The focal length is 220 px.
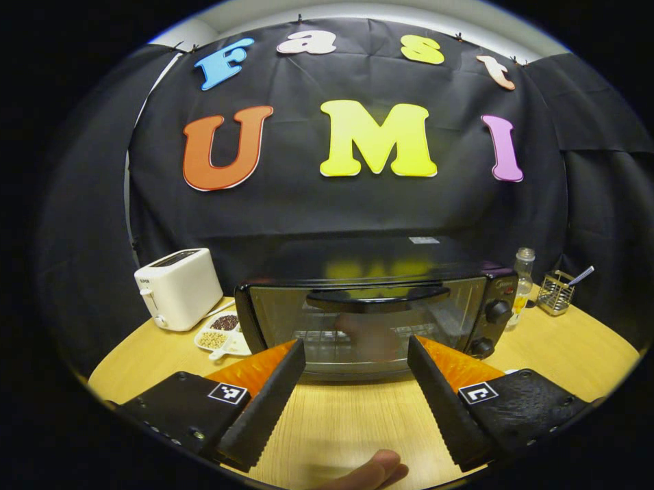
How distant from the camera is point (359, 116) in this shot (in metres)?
0.53

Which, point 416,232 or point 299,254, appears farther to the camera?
point 416,232

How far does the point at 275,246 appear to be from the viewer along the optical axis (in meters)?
0.59

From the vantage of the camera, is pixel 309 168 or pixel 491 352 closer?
pixel 491 352

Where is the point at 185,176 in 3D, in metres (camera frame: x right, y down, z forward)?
(-0.460, -0.244, 0.558)

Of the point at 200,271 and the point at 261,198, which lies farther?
the point at 261,198

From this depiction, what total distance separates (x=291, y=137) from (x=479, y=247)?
677 millimetres

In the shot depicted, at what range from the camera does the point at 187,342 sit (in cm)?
35.0

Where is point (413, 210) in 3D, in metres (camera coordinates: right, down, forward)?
(0.234, -0.109, 0.558)

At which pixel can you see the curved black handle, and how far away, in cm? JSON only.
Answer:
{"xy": [376, 300], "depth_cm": 18.3}

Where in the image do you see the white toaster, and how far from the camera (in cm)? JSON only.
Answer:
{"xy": [179, 296], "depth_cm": 37.4}

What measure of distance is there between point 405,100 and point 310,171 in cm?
40.9

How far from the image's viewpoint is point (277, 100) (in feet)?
1.75

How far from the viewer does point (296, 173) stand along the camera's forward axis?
562mm

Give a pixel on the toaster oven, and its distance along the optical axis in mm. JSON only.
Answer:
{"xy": [376, 327], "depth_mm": 217}

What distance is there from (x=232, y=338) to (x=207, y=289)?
18.8 centimetres

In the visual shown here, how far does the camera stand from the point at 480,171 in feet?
1.73

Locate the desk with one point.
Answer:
(349, 435)

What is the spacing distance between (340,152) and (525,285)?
0.56 m

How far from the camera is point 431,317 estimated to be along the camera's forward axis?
8.25 inches

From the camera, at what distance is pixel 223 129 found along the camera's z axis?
1.790 ft
